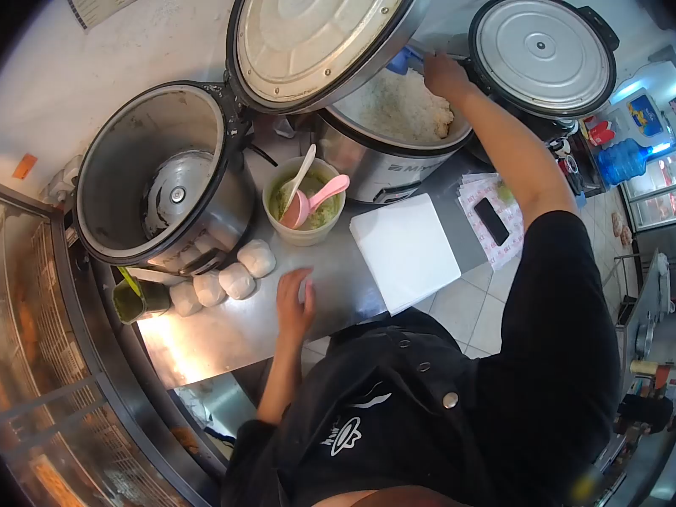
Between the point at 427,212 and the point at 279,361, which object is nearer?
the point at 279,361

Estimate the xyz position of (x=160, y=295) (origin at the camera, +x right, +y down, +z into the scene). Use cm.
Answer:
(-47.9, 10.6, 57.5)

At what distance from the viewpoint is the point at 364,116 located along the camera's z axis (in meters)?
0.502

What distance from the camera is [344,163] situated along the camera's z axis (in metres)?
0.525

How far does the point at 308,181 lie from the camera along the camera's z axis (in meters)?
0.609

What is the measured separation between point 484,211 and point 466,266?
0.706 feet

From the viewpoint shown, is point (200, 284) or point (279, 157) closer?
point (200, 284)

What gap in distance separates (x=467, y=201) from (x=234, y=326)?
2.620 ft

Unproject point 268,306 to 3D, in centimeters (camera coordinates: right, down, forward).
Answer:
(-18.4, 13.8, 66.1)

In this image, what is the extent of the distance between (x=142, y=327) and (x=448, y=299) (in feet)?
5.281

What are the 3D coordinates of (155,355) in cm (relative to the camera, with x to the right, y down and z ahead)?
(-54.0, 28.9, 57.7)

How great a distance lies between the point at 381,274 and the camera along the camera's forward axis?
692 mm

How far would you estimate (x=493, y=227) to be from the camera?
2.511 ft

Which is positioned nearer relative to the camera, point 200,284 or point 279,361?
point 279,361

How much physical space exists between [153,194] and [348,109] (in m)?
0.520

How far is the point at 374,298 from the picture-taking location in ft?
2.238

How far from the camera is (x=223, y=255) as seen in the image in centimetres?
56.9

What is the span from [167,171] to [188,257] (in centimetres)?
23.5

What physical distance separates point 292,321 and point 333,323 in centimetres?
21.5

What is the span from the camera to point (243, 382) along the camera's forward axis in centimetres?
121.6

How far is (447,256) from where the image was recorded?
2.379 feet
